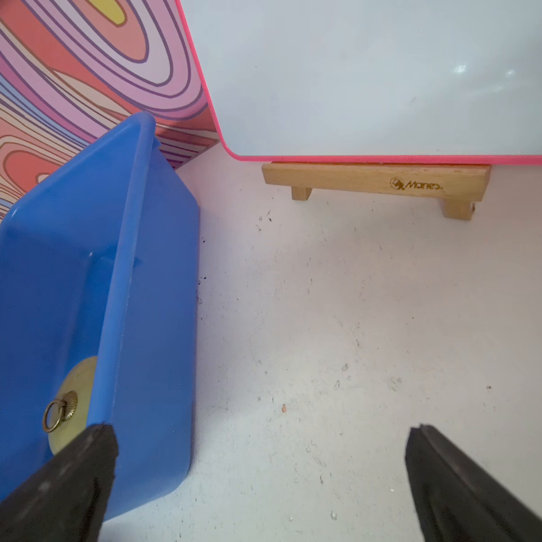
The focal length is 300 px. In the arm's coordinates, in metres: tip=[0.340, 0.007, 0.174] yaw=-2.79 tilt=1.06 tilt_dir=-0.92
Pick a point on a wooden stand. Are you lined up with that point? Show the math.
Wooden stand: at (376, 180)
Going straight down, the gripper lands at: (372, 454)
Error right in the picture ~ 0.044 m
Error up in the picture ~ 0.180 m
Picture right, in the arm's axes = (cos(yaw), sin(yaw)) = (cos(-2.79), sin(-2.79)) = (-0.939, -0.344)
Picture up, in the arm's axes = (-sin(yaw), cos(yaw)) = (0.344, -0.939)
Move = error right * picture right + error up * picture up = 0.044 * (-0.939, -0.344) + 0.180 * (0.344, -0.939) = (0.021, -0.184) m
Target = tip + move = (0.340, 0.007) + (0.021, -0.184) = (0.361, -0.177) m
Distance to move = sqrt(0.021**2 + (-0.184)**2) = 0.185 m
Lined up (within 0.02 m)? 0.185 >= 0.02, so no
